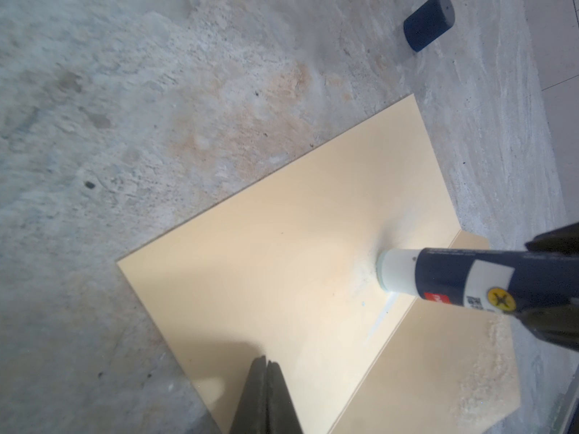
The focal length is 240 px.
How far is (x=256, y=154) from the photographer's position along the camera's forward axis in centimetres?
11.0

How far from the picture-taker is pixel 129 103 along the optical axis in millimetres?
81

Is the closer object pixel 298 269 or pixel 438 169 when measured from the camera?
pixel 298 269

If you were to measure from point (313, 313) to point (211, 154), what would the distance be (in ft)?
0.27

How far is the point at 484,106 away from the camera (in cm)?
29.8

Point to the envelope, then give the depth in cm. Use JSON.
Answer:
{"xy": [283, 263], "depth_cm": 10.9}

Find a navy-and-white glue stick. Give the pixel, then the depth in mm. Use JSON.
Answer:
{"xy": [452, 276], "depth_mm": 117}

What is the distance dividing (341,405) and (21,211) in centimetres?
14.5

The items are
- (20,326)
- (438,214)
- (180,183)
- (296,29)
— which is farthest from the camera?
(438,214)

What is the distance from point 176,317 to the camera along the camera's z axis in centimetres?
7.9

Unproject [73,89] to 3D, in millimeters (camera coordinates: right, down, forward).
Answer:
(-70, -38, 72)

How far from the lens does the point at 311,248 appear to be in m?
0.12

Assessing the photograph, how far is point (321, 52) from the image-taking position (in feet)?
0.49

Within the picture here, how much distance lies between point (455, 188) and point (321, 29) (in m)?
0.17

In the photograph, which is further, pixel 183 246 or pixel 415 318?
pixel 415 318

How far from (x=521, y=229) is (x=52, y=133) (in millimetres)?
421

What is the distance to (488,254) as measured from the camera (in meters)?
0.11

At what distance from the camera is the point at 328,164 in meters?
0.14

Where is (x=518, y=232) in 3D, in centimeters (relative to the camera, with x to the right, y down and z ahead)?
(25.6, 1.7, 30.8)
